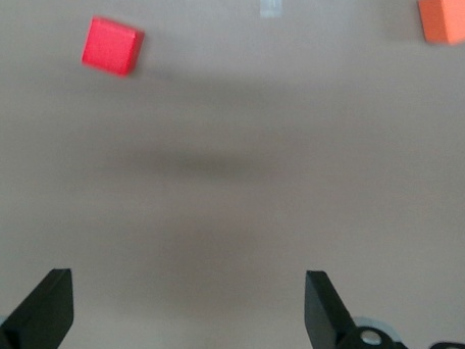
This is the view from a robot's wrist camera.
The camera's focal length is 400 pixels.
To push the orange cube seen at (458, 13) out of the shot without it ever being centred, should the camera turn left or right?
left
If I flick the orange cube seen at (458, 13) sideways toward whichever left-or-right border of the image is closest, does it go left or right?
right
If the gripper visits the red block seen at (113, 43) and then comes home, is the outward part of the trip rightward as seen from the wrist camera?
no
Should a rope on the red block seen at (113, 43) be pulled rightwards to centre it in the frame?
yes
